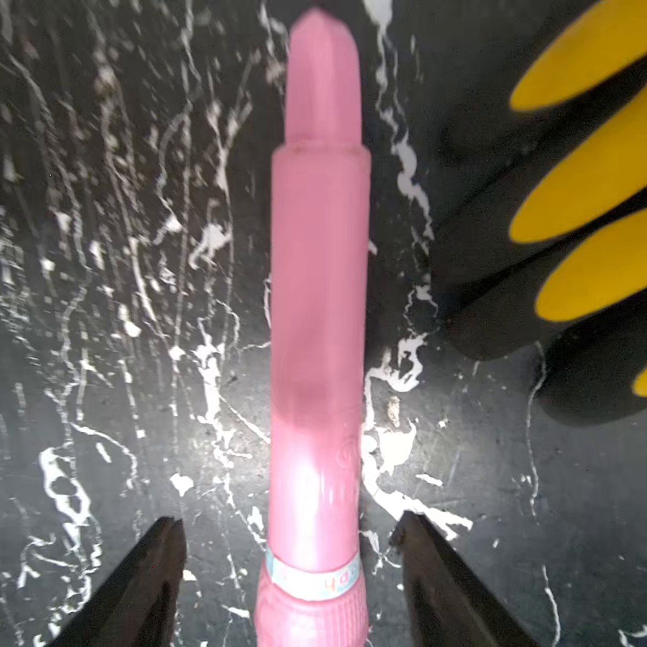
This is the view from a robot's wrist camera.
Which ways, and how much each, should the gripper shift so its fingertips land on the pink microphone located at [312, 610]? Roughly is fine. Right by 7 mm, down by 52 mm and forward by 10 mm
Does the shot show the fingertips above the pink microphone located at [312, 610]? Yes
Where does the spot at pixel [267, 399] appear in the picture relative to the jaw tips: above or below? Above
